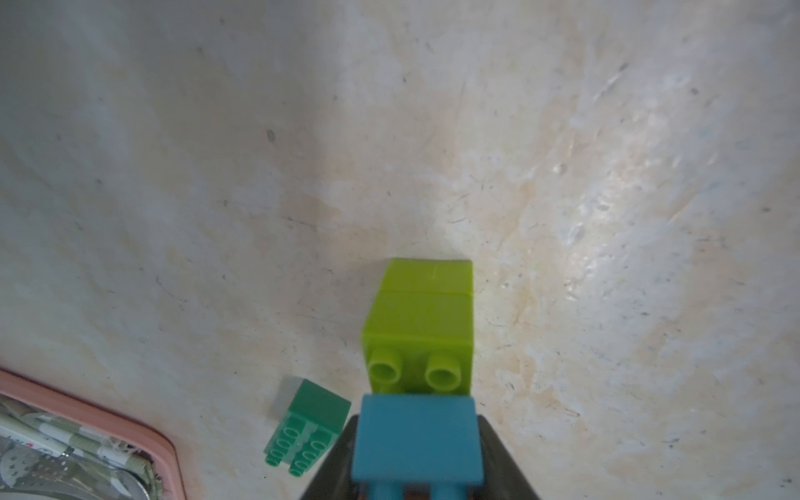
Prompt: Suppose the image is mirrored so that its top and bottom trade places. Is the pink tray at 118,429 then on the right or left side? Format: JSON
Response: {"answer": "left"}

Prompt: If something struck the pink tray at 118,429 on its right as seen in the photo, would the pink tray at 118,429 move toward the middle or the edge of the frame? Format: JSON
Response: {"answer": "the edge"}

